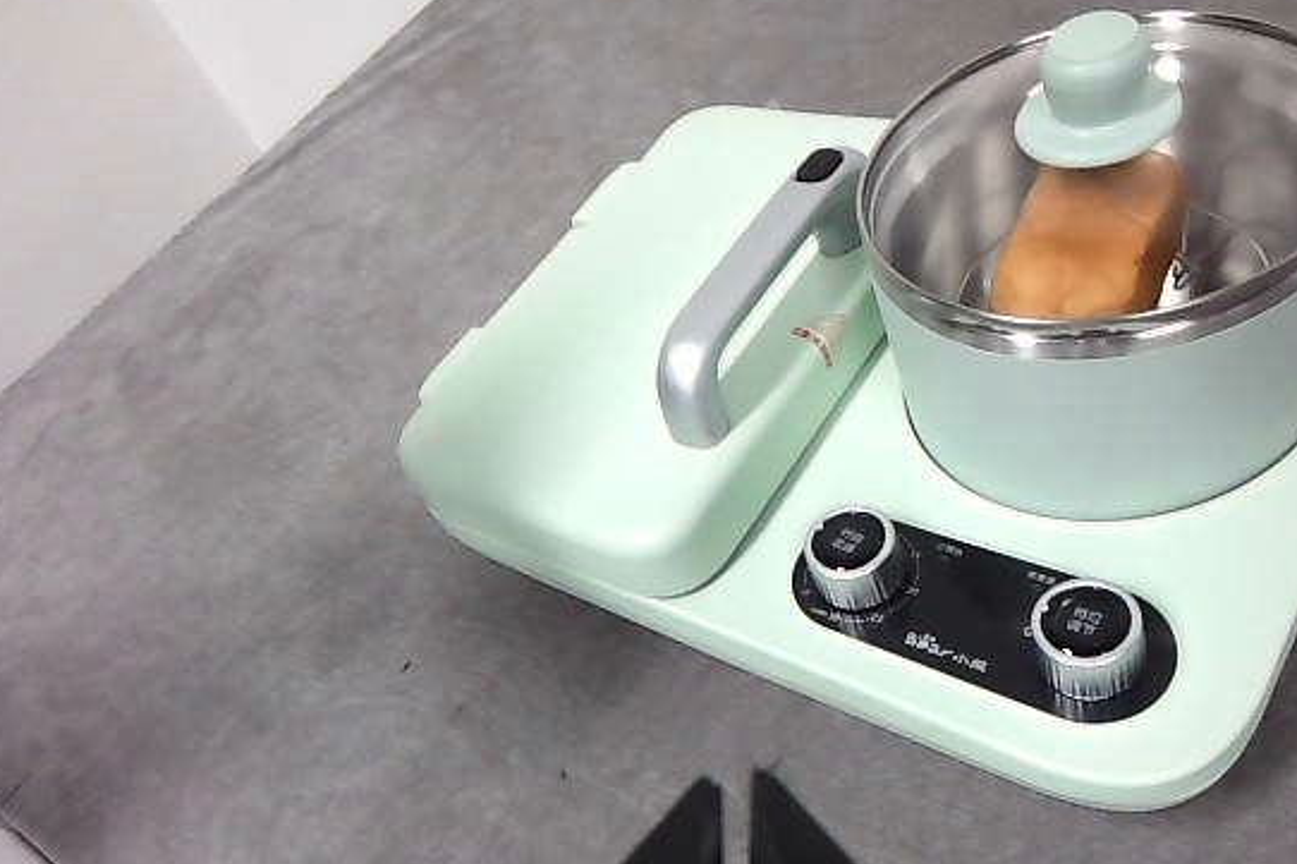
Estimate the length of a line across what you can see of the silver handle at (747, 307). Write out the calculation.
True size: about 13.6 cm
Edge pixels: (668, 424), (854, 151)
Apparent size = sqrt((854 - 668)^2 + (424 - 151)^2) = 330 px
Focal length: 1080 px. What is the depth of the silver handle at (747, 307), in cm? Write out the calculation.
Depth = focal length * true size / apparent size = 1080 * 13.6 / 330 = 44.5 cm
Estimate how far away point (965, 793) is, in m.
0.393
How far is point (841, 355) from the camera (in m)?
0.442
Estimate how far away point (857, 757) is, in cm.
41.5
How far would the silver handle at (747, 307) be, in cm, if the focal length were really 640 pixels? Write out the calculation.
Depth = focal length * true size / apparent size = 640 * 13.6 / 330 = 26.4 cm
